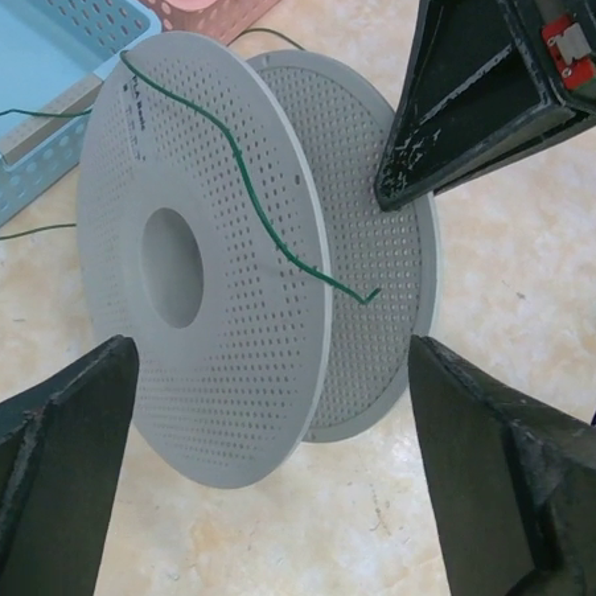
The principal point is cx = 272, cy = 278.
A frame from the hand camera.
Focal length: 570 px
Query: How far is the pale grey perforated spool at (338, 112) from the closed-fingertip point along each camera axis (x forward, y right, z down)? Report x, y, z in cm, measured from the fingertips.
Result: (9.9, 2.9, -9.1)
